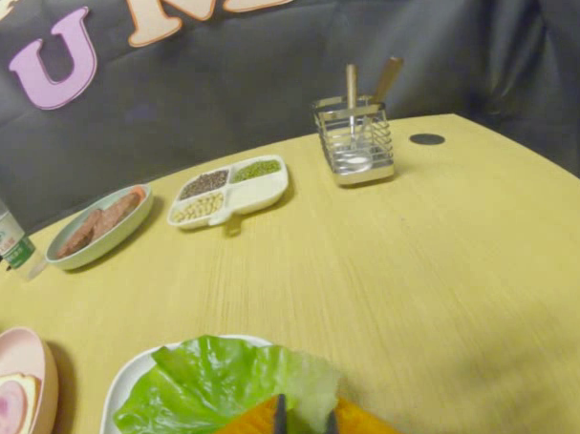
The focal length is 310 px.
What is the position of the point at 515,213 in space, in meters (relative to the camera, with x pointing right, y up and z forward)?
(0.220, 0.016, 0.253)

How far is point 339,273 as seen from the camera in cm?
24.4

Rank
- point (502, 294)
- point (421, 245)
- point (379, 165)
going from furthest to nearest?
1. point (379, 165)
2. point (421, 245)
3. point (502, 294)

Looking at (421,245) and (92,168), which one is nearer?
(421,245)

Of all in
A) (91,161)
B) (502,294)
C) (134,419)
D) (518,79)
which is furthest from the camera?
(91,161)

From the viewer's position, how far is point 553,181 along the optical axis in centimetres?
28.9

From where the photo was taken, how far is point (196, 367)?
0.158 meters

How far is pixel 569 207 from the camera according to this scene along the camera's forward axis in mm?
238

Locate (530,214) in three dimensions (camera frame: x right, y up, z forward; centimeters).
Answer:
(23.6, 1.7, 24.6)

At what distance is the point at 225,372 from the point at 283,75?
66.6 centimetres

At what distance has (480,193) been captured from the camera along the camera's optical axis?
11.81 inches

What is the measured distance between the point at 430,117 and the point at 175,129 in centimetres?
57.9

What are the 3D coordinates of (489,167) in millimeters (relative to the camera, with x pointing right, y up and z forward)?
(259, 89, 353)

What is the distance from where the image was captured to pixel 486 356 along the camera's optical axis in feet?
0.455

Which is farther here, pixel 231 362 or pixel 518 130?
pixel 518 130

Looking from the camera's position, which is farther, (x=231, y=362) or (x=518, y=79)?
(x=518, y=79)

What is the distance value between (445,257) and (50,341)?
0.432 meters

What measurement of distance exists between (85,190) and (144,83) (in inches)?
14.54

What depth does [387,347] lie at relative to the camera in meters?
0.168

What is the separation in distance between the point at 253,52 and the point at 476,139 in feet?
1.606

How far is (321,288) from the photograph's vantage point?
234mm

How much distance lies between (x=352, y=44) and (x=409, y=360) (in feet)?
2.262

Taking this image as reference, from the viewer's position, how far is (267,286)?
9.98 inches
